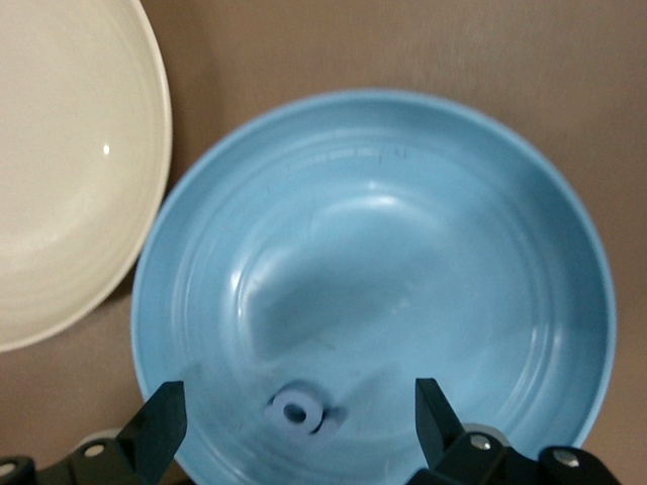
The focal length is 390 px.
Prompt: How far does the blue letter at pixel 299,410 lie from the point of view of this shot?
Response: The depth is 0.186 m.

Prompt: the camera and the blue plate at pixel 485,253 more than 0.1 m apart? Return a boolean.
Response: true

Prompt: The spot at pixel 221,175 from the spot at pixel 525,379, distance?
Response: ~0.162 m

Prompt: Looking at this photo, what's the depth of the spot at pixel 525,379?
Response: The camera is 0.176 m from the spot at pixel 525,379.

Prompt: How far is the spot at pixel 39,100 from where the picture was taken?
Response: Looks like 0.177 m.

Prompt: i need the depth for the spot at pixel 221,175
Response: The spot at pixel 221,175 sits about 0.163 m away.

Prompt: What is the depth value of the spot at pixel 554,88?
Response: Roughly 0.171 m from the viewpoint.

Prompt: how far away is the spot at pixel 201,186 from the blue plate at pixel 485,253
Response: My estimate is 0.127 m.

